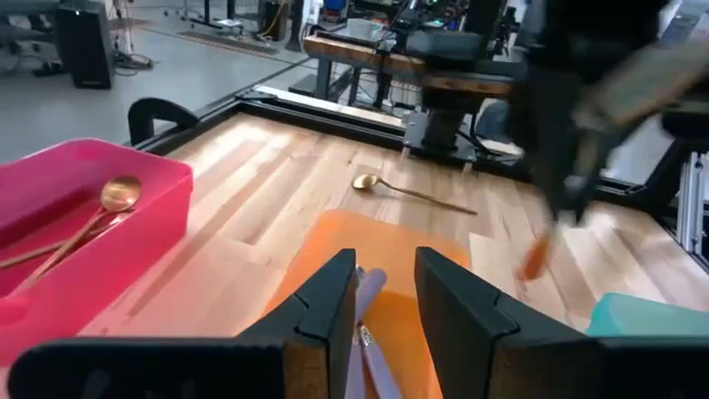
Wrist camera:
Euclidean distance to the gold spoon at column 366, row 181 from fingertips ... 39.8 centimetres
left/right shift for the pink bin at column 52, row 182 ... Left by 29.0 centimetres
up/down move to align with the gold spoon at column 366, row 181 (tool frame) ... Down by 8.8 centimetres
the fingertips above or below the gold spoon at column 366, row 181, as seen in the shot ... Below
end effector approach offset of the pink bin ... 21.5 centimetres
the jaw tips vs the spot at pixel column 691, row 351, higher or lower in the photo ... Higher
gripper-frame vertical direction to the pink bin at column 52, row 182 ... Down
